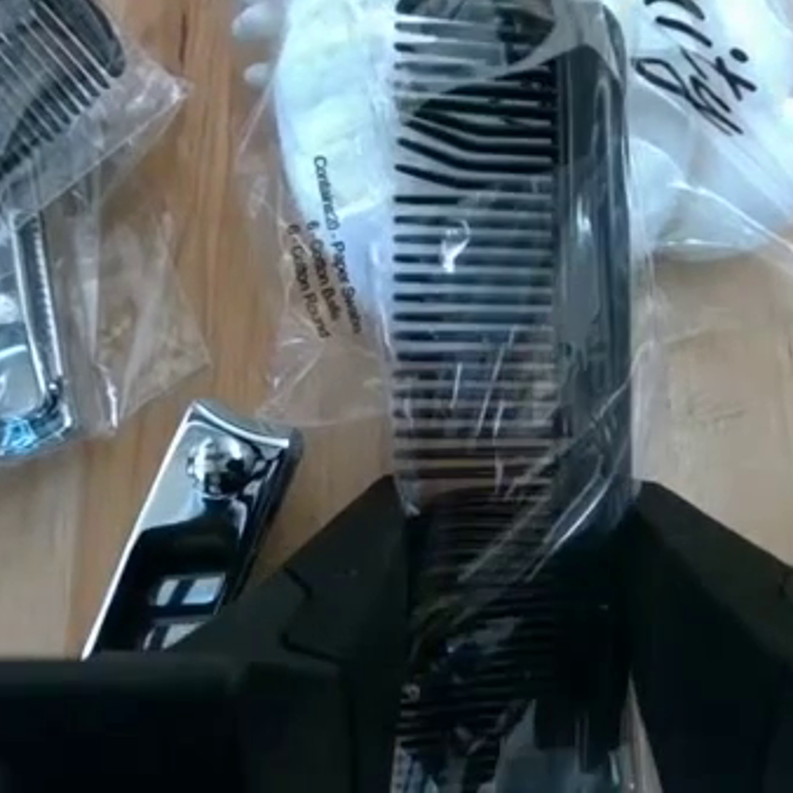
Question: How much more forward travel do the fingers need to be level with the white packet (millimeters)? Use a full sentence.
Answer: In the pointing direction, the distance still to close between the jaws and the white packet is 11 millimetres.

Question: is the white packet on the gripper's right side
Write 1 for yes and 0 for no.
Answer: 1

Question: From the gripper's perspective, how far above or below its aim is the white packet (millimeters)? Use a full sentence.
Answer: In the gripper frame, the white packet's up/down displacement from the approach line is 53 millimetres up.

Question: Can you tell me the distance from the gripper's fingers to the nail clipper (millimeters)? Use a full sentence.
Answer: The straight-line distance between the gripper tips and the nail clipper is 44 millimetres.

